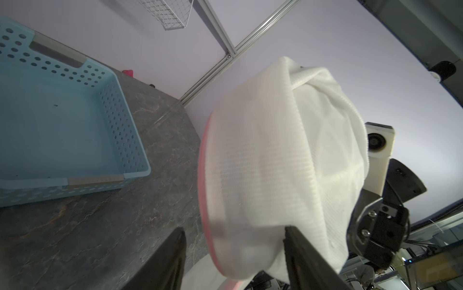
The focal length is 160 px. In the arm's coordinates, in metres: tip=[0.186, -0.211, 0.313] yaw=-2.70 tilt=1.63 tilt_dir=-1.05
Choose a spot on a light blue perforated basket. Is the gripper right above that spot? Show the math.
Light blue perforated basket: at (71, 147)
Spot straight below the gripper: (233, 235)
Gap right in the picture ≈ -0.165 m
Gap up in the picture ≈ 0.229 m
Picture right, in the arm's axes = (cos(yaw), sin(yaw)) = (cos(-2.70), sin(-2.70)) = (-0.904, -0.427)
Picture up, in the arm's axes = (-sin(yaw), cos(yaw)) = (0.427, -0.904)
Move = gap right × picture right + gap up × picture up = -0.165 × (-0.904, -0.427) + 0.229 × (0.427, -0.904) = (0.247, -0.137) m
New position = tip + move = (0.186, -0.211) + (0.247, -0.137) = (0.433, -0.348) m
Distance to move = √(0.247² + (-0.137)²) = 0.282 m
Lined up (within 0.02 m)? 0.282 ≥ 0.02, so no
